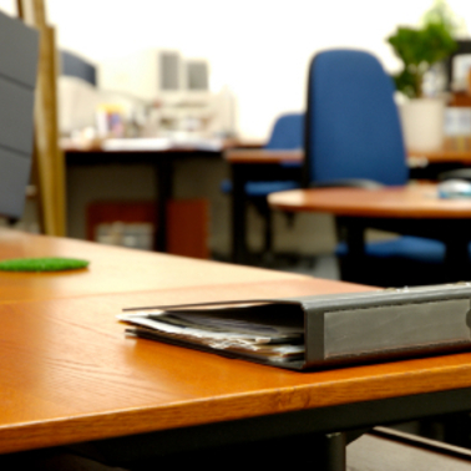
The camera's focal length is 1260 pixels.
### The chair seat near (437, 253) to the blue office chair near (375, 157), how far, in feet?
1.9

